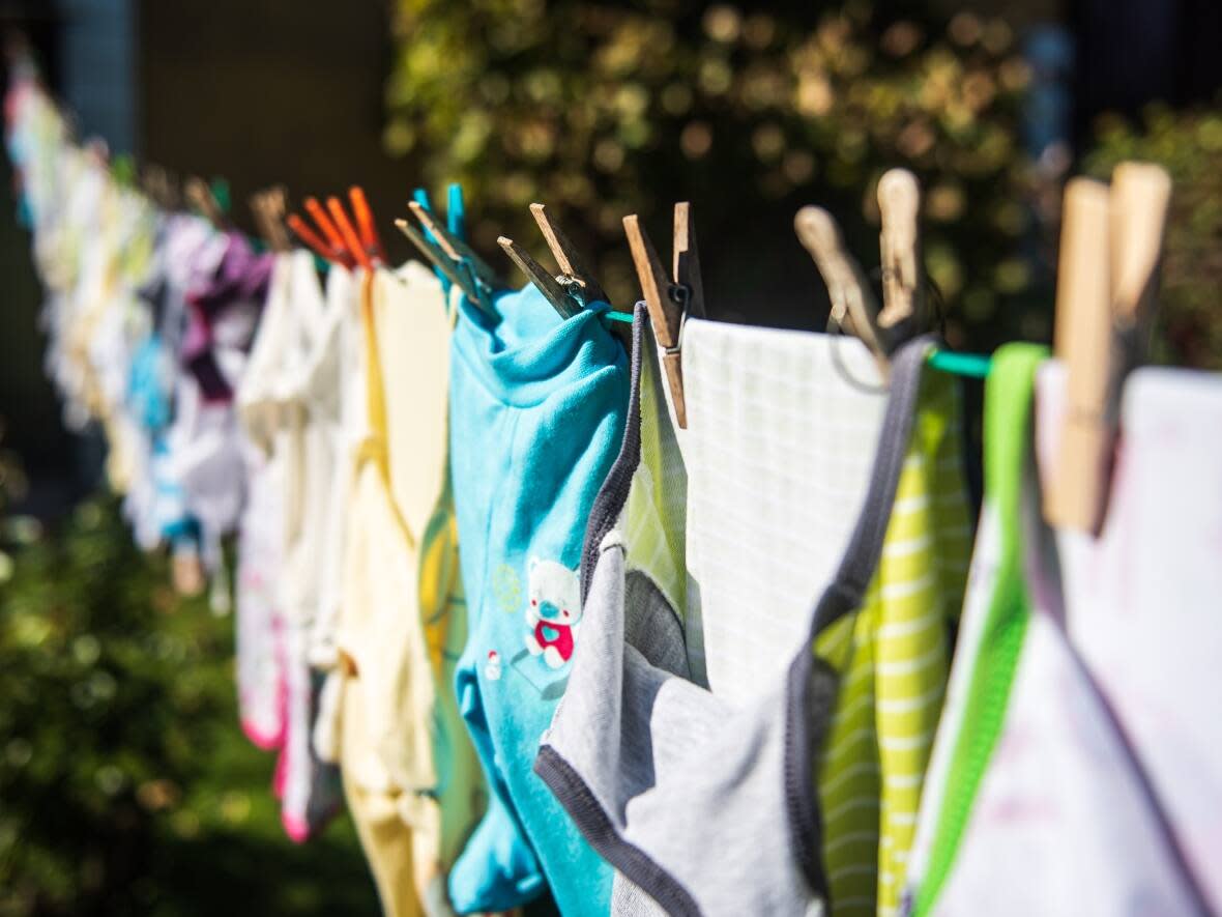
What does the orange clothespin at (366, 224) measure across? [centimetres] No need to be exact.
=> about 1 cm
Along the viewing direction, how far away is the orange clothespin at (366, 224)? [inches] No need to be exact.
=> about 47 in
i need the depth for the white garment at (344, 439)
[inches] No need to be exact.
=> about 49 in
